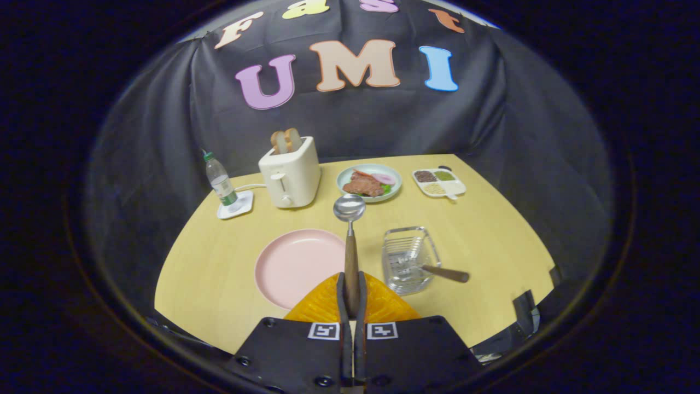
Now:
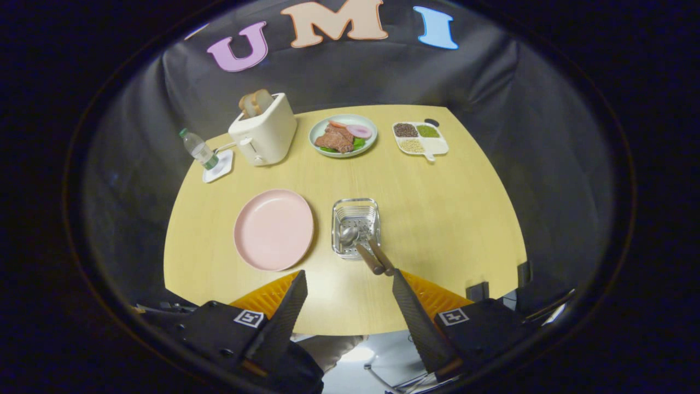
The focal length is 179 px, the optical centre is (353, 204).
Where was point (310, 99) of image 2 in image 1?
[331, 150]
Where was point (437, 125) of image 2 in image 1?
[450, 169]
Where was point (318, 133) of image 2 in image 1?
[344, 181]
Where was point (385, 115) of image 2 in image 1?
[404, 165]
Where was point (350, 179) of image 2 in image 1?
[382, 221]
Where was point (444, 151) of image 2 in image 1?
[463, 191]
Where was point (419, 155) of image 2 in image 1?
[442, 196]
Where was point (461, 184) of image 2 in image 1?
[483, 217]
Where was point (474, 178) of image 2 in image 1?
[493, 210]
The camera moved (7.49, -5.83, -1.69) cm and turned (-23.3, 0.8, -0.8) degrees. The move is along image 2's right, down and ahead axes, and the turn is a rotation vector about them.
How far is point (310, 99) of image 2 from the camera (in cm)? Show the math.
In image 1: (331, 150)
Lens distortion: too large to triangulate
Depth ≈ 62.5 cm
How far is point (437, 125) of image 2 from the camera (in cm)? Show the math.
In image 1: (450, 169)
Lens distortion: too large to triangulate
Depth ≈ 53.4 cm
